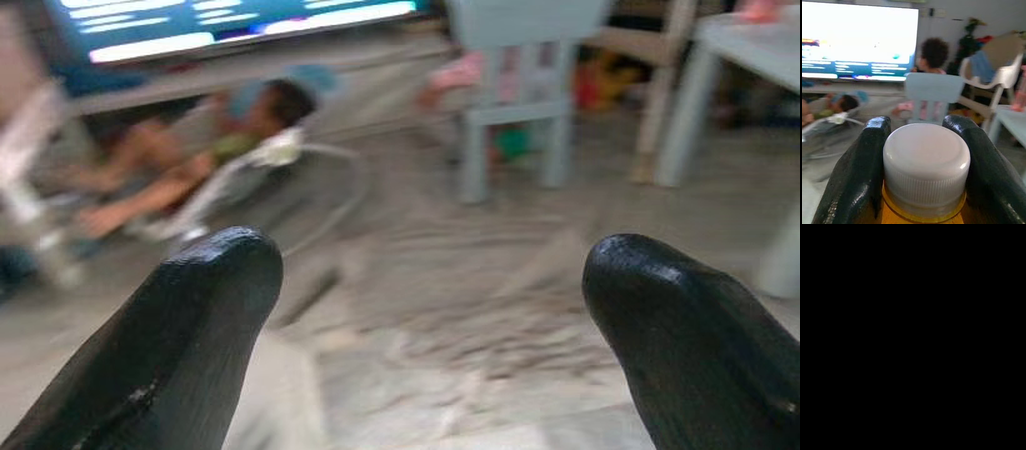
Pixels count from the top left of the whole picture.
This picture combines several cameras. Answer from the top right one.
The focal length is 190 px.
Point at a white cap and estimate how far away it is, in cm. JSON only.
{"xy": [925, 163], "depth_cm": 5.9}
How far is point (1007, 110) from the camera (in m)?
1.088
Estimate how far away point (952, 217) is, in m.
0.064
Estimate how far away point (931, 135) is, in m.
0.071
